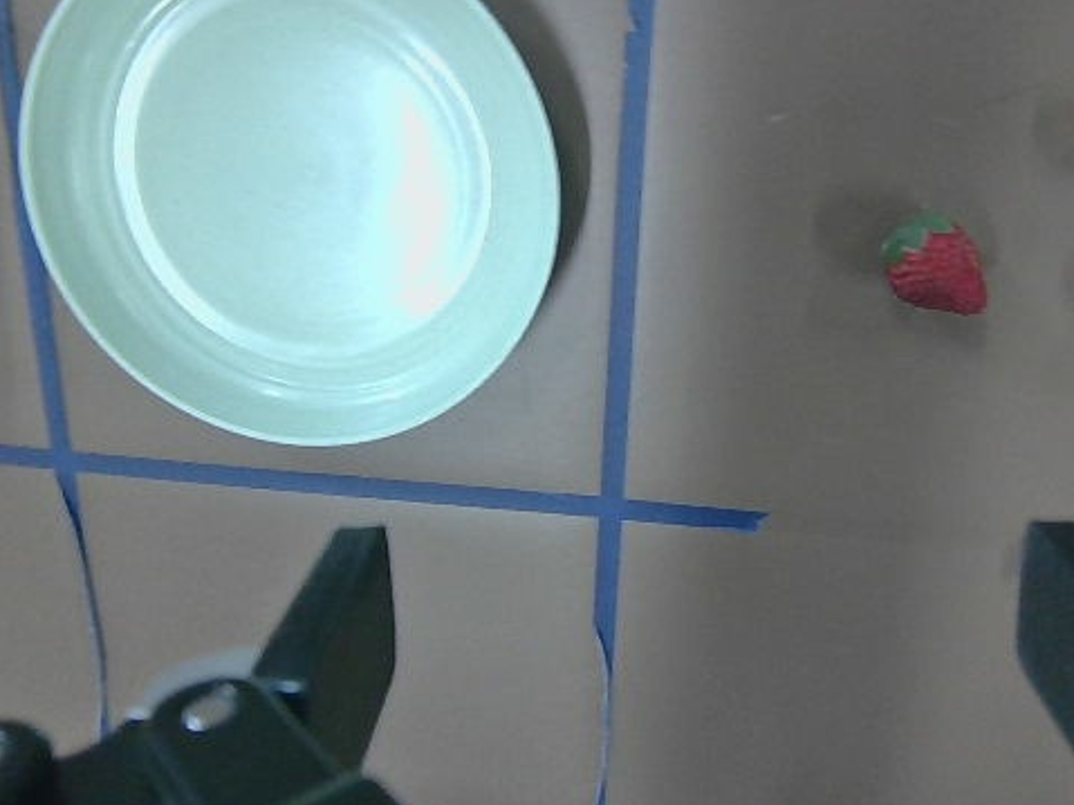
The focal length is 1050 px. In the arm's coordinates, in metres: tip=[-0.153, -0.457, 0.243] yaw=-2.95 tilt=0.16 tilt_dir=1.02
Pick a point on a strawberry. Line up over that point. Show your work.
Strawberry: at (931, 254)
Going straight down, the gripper lands at: (741, 196)
Gap right in the picture: about 0.065 m
Gap up in the picture: about -0.014 m
Picture right, in the arm's axes = (cos(yaw), sin(yaw)) = (cos(-2.95), sin(-2.95)) = (-0.982, -0.190)
Picture up, in the arm's axes = (-sin(yaw), cos(yaw)) = (0.190, -0.982)
Move = gap right * picture right + gap up * picture up = 0.065 * (-0.982, -0.190) + (-0.014) * (0.190, -0.982) = (-0.066, 0.001) m
Goal = tip + move = (-0.153, -0.457) + (-0.066, 0.001) = (-0.219, -0.456) m
Distance to move = sqrt((-0.066)^2 + 0.001^2) = 0.066 m
Lined up already (within 0.02 m)? 0.066 >= 0.02, so no
